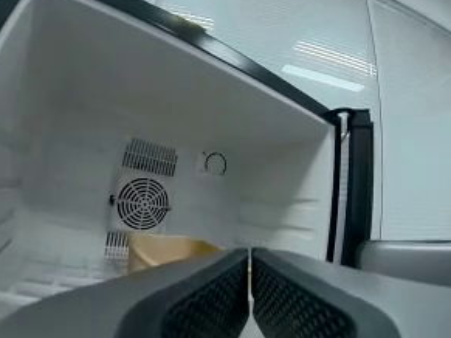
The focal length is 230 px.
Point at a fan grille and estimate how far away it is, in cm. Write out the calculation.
Pixel: (140, 203)
Opposite edges: (123, 223), (162, 184)
Apparent size = sqrt((162 - 123)^2 + (223 - 184)^2) = 55 px
Actual size ≈ 8.5 cm
Distance = focal length * actual size / apparent size = 230 * 8.5 / 55 = 35.5 cm
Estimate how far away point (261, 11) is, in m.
0.994
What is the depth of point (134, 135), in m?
0.355
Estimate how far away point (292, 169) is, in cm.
36.0
